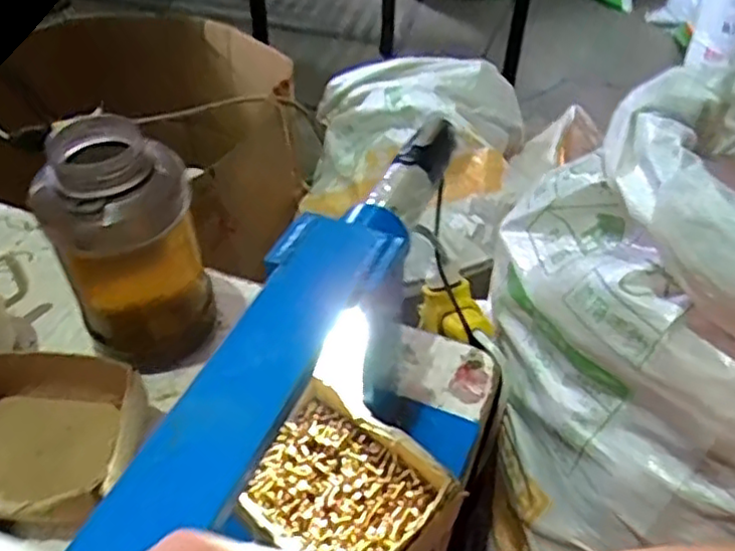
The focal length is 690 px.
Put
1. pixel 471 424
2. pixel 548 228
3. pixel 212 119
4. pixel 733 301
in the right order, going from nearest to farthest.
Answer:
pixel 733 301 → pixel 471 424 → pixel 548 228 → pixel 212 119

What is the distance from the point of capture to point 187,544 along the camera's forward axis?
0.796 ft

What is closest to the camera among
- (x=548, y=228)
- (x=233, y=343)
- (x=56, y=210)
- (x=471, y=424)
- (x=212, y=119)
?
(x=233, y=343)

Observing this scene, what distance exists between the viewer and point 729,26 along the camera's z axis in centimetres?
197.5

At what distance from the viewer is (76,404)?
530mm

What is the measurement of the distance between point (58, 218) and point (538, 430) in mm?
394

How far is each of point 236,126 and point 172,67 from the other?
7.30 inches

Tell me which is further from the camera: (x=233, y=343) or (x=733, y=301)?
(x=733, y=301)

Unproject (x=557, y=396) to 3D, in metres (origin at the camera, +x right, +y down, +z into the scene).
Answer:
(0.148, 0.094, 0.538)

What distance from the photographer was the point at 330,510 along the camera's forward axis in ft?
1.46

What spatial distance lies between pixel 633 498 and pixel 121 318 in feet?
1.34

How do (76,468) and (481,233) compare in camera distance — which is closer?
(76,468)

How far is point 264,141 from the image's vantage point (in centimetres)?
111.9

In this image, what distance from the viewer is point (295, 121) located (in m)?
1.13

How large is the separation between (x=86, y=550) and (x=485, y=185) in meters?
0.89

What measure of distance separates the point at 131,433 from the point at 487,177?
0.74 meters

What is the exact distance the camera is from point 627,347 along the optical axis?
0.47m

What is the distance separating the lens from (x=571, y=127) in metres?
1.27

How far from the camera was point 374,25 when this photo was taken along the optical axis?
2.56 meters

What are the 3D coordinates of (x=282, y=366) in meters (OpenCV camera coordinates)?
(-0.045, 0.047, 0.360)

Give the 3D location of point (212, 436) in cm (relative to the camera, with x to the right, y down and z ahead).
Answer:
(-7.3, 7.6, 32.4)

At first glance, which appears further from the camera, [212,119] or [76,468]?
[212,119]

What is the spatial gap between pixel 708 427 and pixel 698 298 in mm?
87
